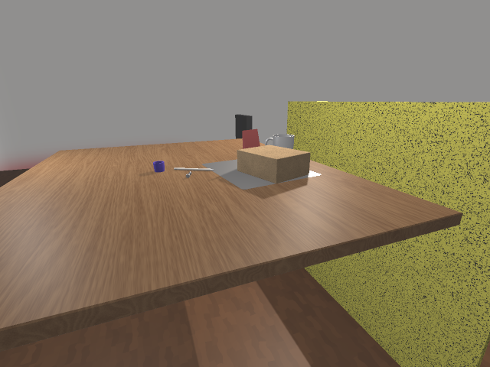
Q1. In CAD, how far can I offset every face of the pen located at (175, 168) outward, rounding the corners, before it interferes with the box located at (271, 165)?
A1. 79 mm

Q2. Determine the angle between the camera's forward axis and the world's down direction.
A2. 72°

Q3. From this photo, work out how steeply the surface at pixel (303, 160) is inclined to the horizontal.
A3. 90°

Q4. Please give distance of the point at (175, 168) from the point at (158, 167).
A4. 60 mm

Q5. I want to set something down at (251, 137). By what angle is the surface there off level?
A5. 77°

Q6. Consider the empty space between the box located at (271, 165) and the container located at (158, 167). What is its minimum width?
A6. 248 mm

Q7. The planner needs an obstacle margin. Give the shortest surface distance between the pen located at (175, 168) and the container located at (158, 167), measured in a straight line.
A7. 31 mm

